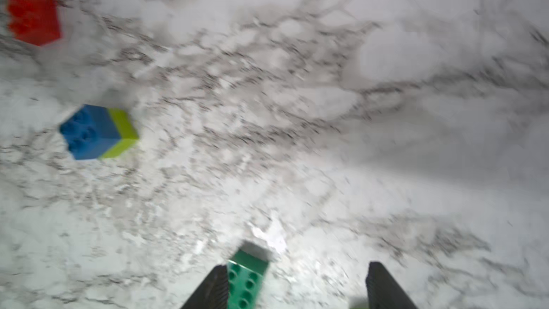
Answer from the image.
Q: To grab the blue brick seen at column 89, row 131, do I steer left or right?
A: Left.
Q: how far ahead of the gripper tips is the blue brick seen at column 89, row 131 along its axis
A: 11.3 centimetres.
